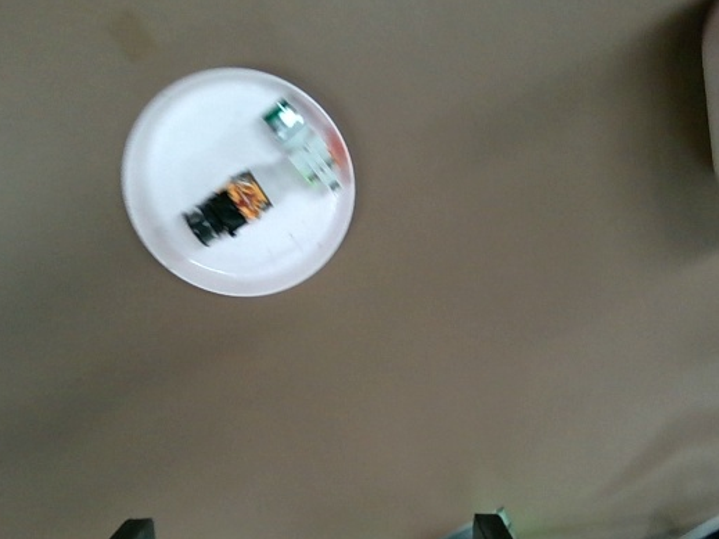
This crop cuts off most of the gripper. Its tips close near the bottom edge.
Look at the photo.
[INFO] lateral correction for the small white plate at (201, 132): left
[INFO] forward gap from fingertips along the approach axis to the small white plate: 28 cm
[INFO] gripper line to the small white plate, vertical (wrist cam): 19 cm up
